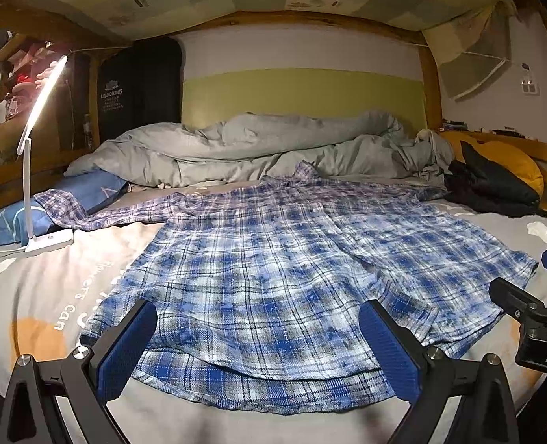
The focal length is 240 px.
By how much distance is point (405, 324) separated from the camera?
0.599 feet

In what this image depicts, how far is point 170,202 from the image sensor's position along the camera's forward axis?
2.188 ft

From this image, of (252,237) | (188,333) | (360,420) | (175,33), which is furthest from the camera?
(175,33)

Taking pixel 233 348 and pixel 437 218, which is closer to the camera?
pixel 233 348

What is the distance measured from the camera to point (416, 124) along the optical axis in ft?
4.085

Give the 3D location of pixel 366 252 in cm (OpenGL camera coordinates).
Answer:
(12.9, -4.1, -31.4)

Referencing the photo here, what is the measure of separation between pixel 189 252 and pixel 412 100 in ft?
5.066

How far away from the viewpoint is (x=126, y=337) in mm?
71

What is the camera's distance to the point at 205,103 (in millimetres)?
1157

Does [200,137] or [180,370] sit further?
[200,137]

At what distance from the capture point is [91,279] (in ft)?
0.846

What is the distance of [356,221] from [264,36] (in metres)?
1.203

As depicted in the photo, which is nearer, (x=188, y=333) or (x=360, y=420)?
(x=360, y=420)

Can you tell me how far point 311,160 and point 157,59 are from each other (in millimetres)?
997

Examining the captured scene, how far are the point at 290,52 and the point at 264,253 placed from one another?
1.239m

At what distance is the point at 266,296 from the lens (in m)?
0.249

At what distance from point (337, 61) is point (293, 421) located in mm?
1480

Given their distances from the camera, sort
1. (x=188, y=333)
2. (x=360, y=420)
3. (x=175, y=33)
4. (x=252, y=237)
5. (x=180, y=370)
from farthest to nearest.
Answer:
(x=175, y=33) → (x=252, y=237) → (x=188, y=333) → (x=180, y=370) → (x=360, y=420)

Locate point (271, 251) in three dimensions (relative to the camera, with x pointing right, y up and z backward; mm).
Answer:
(-2, -43, -346)

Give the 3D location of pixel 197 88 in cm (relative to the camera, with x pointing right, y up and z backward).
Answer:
(-39.8, 73.2, -112.7)

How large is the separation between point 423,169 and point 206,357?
3.771 ft

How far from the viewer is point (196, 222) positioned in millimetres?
478

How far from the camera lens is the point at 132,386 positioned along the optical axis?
13.5 cm
